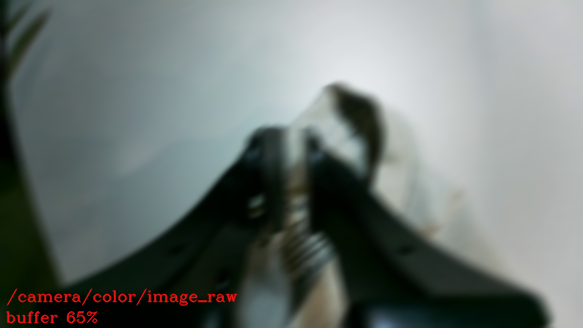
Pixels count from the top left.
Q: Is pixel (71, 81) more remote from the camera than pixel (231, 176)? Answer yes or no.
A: yes
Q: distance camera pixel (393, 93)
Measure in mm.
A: 182 mm
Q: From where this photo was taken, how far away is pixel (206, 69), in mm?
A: 189 mm
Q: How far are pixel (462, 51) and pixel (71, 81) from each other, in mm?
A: 300 mm
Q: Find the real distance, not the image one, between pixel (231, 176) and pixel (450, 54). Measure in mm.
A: 191 mm
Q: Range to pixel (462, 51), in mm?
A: 187 mm
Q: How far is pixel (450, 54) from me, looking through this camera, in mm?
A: 186 mm
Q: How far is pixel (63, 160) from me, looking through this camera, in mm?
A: 184 mm
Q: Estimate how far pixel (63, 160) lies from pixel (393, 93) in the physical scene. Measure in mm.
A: 249 mm
